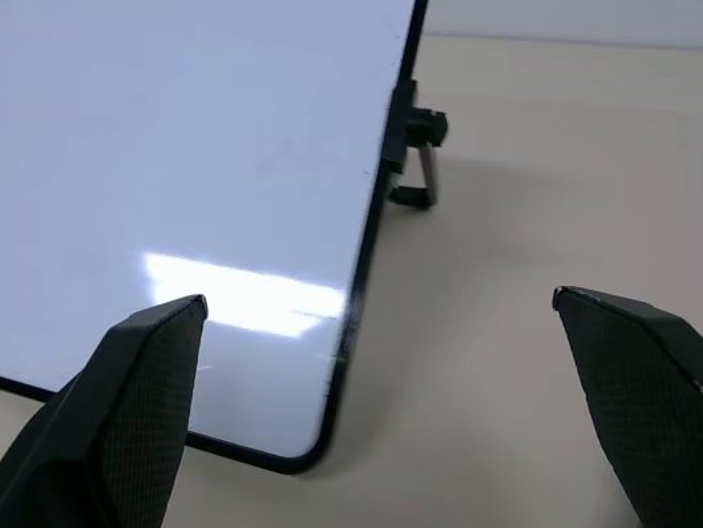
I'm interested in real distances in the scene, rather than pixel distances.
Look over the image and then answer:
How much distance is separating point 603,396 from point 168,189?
170 mm

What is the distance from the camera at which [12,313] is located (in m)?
0.201

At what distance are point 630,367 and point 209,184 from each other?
161 millimetres

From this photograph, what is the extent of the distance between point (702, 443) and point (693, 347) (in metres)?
0.013

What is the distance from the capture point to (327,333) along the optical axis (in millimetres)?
172

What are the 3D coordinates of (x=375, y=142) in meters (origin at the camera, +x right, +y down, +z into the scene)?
(0.009, -0.044, 0.193)

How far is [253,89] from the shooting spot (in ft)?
0.692

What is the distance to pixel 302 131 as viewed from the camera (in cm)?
20.0

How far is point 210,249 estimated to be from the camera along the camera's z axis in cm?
19.1

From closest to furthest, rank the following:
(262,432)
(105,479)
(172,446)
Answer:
(105,479), (172,446), (262,432)

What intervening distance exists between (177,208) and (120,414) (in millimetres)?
148

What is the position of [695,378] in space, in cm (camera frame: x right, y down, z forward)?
(4.4, 1.5, 6.8)

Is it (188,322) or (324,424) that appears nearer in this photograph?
(188,322)

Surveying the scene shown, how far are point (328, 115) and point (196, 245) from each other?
71 mm

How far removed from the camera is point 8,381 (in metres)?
0.193

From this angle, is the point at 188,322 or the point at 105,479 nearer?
the point at 105,479

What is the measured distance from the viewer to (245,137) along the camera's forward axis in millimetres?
204

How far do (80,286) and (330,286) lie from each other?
9.9 cm

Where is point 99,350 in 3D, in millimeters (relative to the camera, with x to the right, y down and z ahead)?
(-35, 12, 71)

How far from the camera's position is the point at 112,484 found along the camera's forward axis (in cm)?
6.0

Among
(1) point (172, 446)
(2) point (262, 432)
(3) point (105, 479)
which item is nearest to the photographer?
(3) point (105, 479)

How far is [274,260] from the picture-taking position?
0.184 meters
